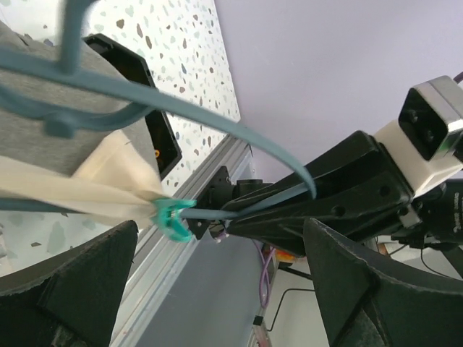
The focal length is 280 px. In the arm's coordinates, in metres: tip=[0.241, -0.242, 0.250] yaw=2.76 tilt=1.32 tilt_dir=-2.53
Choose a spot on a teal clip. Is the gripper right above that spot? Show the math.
Teal clip: at (172, 221)
Spot straight below the gripper: (160, 220)
Gap right in the picture ≈ 0.005 m
Gap up in the picture ≈ -0.001 m
Picture right, in the arm's axes = (cos(yaw), sin(yaw)) = (cos(2.76), sin(2.76)) = (-0.928, 0.372)
Picture up, in the arm's axes = (-sin(yaw), cos(yaw)) = (-0.372, -0.928)
Move = gap right * picture right + gap up * picture up = 0.005 * (-0.928, 0.372) + (-0.001) * (-0.372, -0.928) = (-0.004, 0.003) m
Target = tip + move = (0.241, -0.242) + (-0.004, 0.003) = (0.237, -0.239) m
Length of the move = sqrt((-0.004)^2 + 0.003^2) = 0.005 m
Lined up (within 0.02 m)? 0.005 < 0.02, so yes
